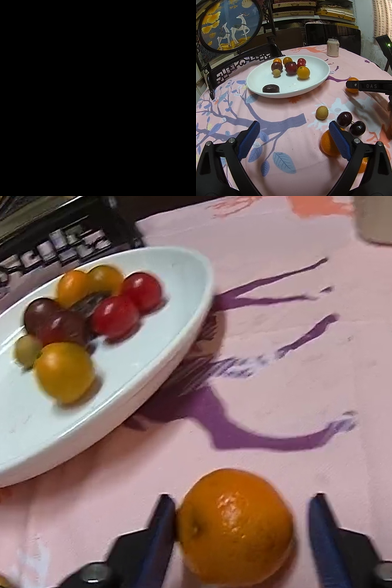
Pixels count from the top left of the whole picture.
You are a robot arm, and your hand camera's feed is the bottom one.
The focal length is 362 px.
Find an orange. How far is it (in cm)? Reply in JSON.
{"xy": [235, 528], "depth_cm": 10.5}
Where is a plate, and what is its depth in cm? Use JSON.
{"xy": [14, 411], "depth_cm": 21.8}
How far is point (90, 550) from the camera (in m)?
0.143
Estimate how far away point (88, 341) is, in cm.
23.4
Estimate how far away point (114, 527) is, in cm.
15.0
